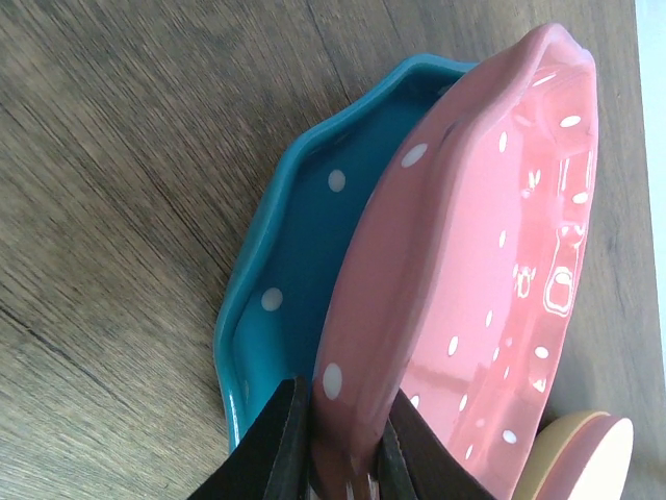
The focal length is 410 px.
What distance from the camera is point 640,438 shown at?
52.3 centimetres

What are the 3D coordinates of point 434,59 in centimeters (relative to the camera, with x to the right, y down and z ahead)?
(3.8, -7.5, 15.7)

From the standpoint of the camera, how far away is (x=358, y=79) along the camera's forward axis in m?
0.14

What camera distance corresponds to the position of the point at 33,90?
8.9 centimetres

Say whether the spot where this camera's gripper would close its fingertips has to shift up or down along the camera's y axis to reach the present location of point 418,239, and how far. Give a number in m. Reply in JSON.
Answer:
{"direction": "up", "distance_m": 0.037}

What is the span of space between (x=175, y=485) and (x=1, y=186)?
9.7 cm

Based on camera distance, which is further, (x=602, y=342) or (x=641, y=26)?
(x=602, y=342)

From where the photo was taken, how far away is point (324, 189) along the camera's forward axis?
13.3cm

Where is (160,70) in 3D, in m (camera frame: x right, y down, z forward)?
(-0.046, -0.047, 0.104)

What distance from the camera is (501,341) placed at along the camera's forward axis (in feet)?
0.65

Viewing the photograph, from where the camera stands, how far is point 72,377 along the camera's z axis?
0.10 m

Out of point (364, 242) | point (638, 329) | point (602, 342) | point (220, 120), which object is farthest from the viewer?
point (638, 329)

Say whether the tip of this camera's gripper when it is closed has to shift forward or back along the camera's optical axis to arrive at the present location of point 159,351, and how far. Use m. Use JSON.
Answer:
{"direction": "forward", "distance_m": 0.021}

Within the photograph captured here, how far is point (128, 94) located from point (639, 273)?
47.3 cm

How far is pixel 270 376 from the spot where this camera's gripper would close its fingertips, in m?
0.03

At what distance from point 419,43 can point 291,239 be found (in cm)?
9.7

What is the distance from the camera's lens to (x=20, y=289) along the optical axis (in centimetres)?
9.3

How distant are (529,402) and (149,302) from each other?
186mm

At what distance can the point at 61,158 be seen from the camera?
3.72 inches

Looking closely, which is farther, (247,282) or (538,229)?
(538,229)

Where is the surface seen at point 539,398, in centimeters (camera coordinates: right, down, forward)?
(10.3, 7.3, 20.5)

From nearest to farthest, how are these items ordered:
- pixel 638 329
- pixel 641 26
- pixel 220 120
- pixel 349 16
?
pixel 220 120
pixel 349 16
pixel 641 26
pixel 638 329

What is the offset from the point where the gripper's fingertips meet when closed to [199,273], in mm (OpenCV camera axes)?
(-41, -29, 24)

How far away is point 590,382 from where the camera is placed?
363 millimetres

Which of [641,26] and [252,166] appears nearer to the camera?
[252,166]

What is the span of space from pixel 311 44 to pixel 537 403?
195 mm

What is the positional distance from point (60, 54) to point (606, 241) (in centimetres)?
37.3
